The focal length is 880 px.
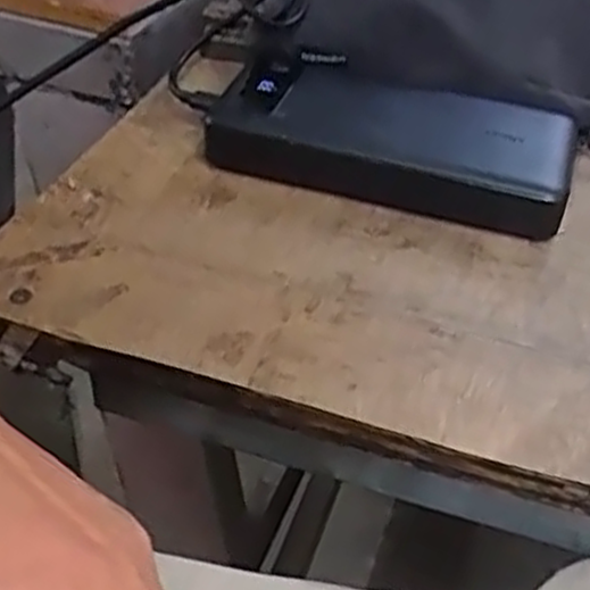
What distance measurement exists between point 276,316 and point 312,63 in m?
0.156

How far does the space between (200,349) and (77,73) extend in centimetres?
37.6

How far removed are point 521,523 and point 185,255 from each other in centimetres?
16.1

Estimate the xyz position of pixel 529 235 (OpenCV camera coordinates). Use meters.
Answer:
(0.097, -0.024, 0.357)

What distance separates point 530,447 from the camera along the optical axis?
0.273 meters

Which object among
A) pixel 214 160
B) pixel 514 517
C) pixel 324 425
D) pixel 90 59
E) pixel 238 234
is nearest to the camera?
pixel 324 425

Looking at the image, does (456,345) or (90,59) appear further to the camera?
(90,59)

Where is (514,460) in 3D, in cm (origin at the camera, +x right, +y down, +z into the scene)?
(6.9, 5.2, 27.1)

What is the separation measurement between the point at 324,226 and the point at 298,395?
0.094 meters

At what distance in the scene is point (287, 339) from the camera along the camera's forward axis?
309mm

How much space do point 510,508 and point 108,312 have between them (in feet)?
0.530

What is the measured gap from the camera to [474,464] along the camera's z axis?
0.906 ft

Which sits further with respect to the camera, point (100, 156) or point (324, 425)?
point (100, 156)

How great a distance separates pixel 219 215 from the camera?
14.26 inches

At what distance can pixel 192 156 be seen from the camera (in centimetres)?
39.5

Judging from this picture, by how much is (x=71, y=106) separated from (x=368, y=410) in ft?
1.413

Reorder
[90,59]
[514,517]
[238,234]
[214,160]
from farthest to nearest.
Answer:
[90,59] > [214,160] > [238,234] > [514,517]

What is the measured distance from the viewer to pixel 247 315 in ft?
1.043

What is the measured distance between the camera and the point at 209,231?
0.354 meters

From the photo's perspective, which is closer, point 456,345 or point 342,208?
point 456,345

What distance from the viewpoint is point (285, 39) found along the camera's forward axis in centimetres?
41.2

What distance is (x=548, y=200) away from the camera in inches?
13.82

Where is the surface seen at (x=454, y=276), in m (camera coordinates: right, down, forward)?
(0.063, -0.007, 0.342)
